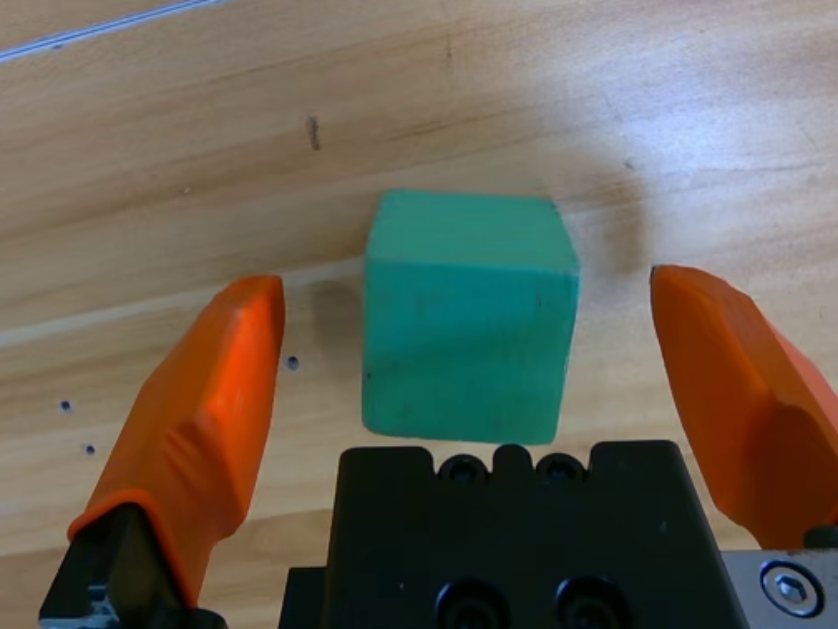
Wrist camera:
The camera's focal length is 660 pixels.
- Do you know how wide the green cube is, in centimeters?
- 4.0 centimetres.
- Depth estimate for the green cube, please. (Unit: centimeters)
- 12.2 centimetres.
